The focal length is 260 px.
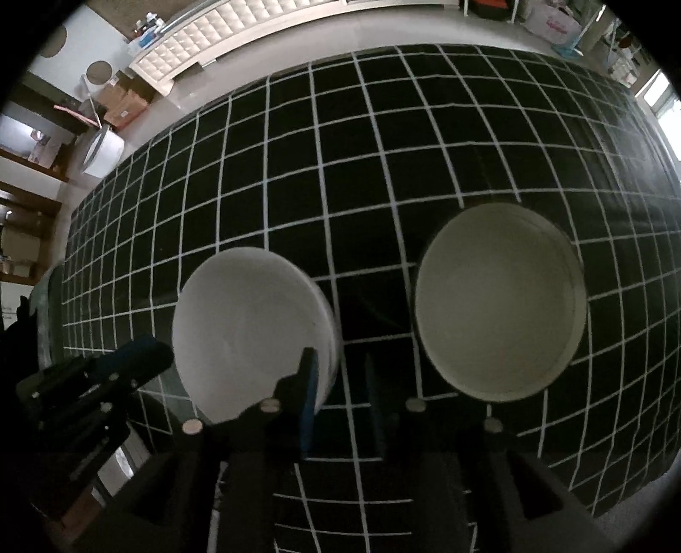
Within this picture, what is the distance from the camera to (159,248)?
9.00 inches

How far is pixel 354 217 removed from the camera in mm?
186

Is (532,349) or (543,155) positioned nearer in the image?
(532,349)

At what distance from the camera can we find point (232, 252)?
0.139 meters

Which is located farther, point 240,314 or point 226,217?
point 226,217

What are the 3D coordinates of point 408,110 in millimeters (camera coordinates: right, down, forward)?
(58, -158, 186)

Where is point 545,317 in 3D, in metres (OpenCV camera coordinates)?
(0.106, 0.015, 0.106)

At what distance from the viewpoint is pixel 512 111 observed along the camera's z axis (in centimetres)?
16.3

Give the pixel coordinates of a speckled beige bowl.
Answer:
(498, 302)

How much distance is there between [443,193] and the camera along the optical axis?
173 millimetres

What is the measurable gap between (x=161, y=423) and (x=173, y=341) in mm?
158

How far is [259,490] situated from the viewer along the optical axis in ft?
0.154

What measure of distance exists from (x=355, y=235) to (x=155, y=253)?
0.219 meters

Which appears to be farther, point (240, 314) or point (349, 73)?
point (349, 73)

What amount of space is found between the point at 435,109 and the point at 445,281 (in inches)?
6.62

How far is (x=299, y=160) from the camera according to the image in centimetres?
20.1

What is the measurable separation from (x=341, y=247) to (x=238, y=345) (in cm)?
10.2

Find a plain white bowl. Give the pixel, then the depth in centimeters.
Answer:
(251, 327), 17.1 centimeters

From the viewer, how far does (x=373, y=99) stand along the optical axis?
0.193 metres
